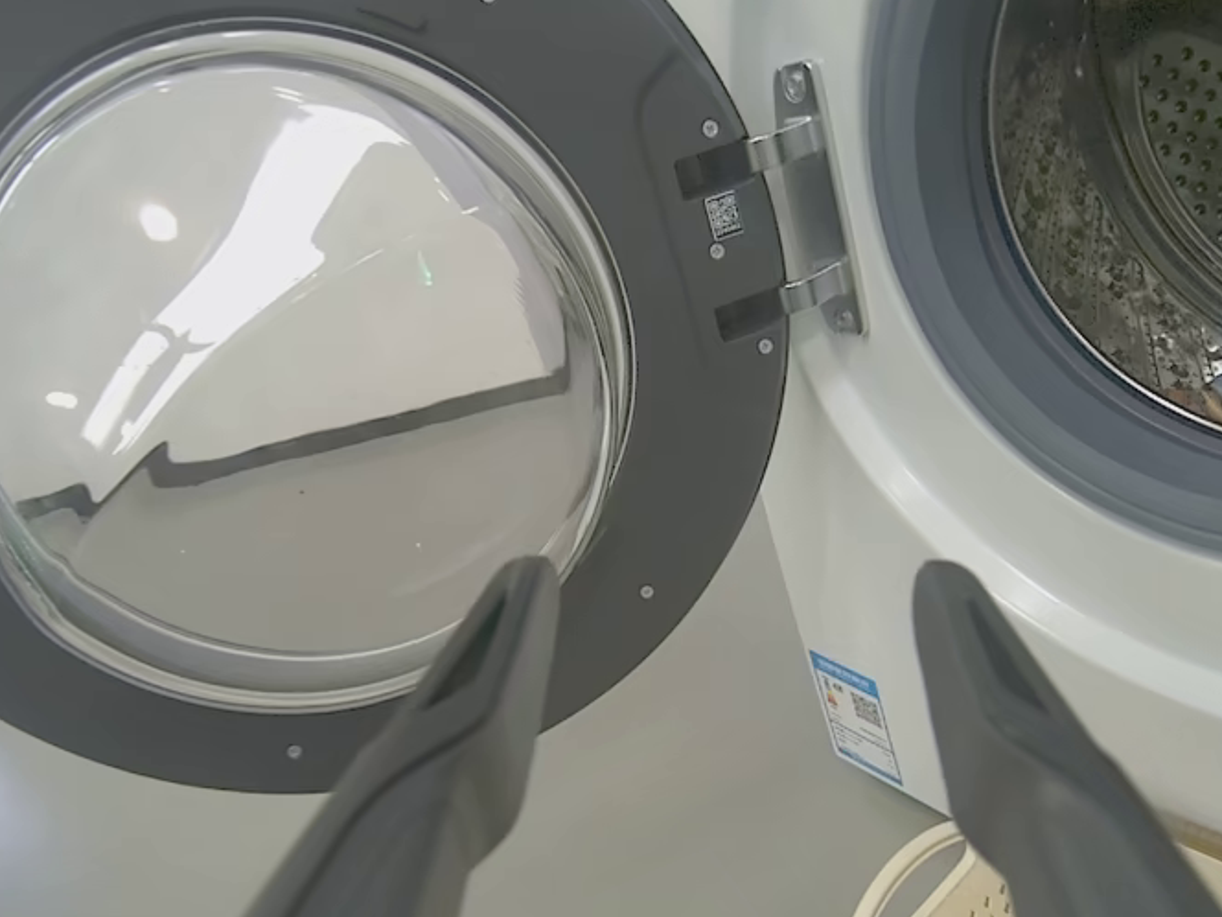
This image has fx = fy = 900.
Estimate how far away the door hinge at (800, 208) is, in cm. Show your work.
True size ~ 11.8 cm
Opposite edges: (775, 73), (819, 308)
Size in pixels = sqrt((819 - 775)**2 + (308 - 73)**2) = 239 px
Distance = focal length * true size / size in pixels = 900 * 11.8 / 239 = 44.4 cm
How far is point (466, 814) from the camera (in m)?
0.081
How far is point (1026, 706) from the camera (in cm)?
8.1
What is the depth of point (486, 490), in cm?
44.5
